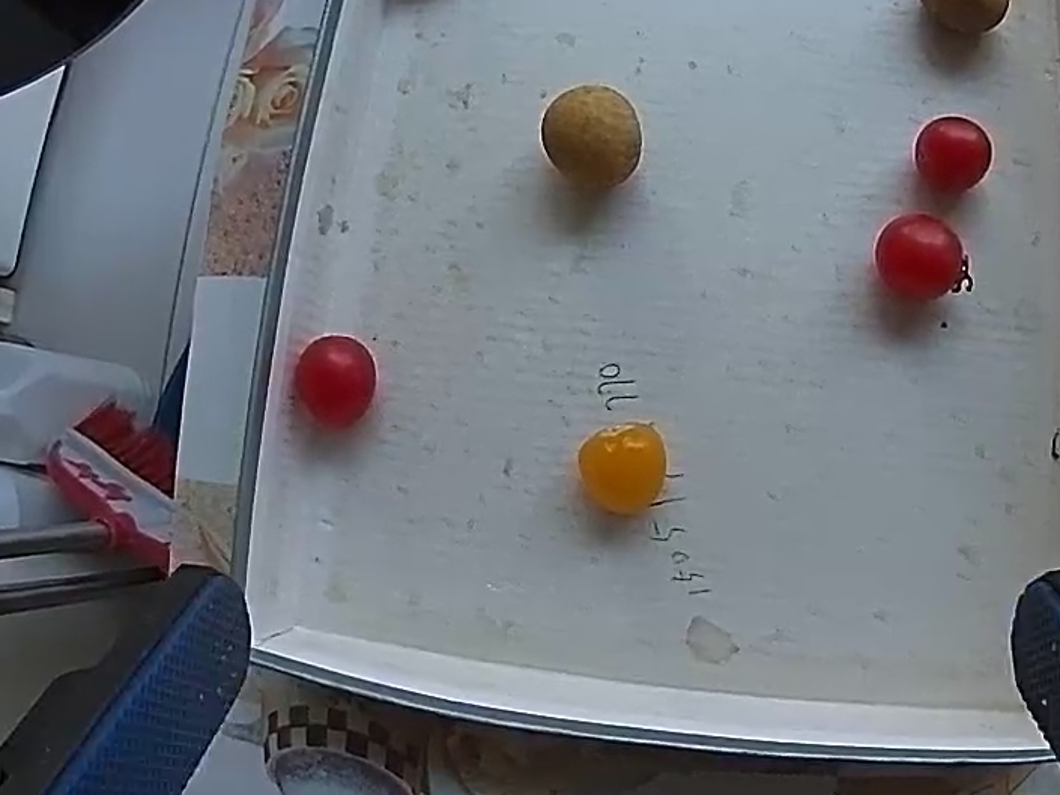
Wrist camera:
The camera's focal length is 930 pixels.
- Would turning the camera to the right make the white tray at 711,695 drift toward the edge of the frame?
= no
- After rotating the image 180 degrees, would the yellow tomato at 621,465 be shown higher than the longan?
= yes
